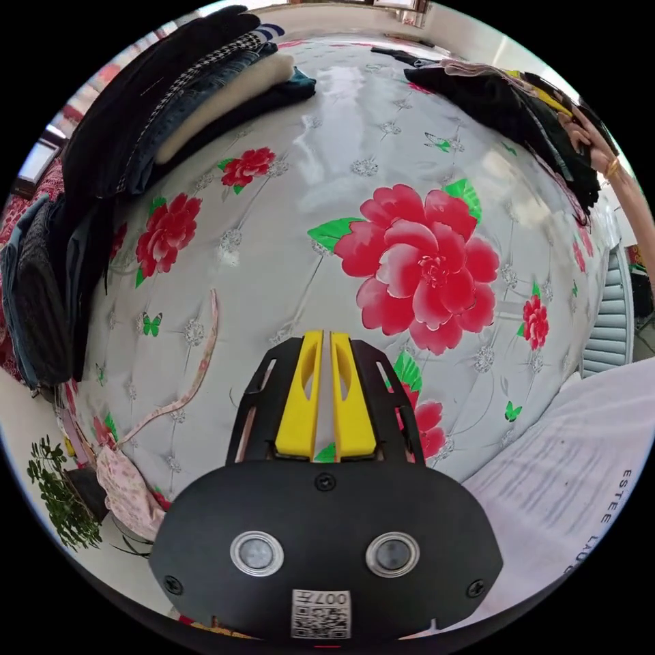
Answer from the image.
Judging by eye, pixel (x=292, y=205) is 22 cm from the camera.
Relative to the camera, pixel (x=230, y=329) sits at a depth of 22 cm.
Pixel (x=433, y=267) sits 21 cm from the camera.
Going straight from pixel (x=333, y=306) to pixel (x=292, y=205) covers 15 cm.
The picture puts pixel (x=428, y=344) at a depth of 21 cm.
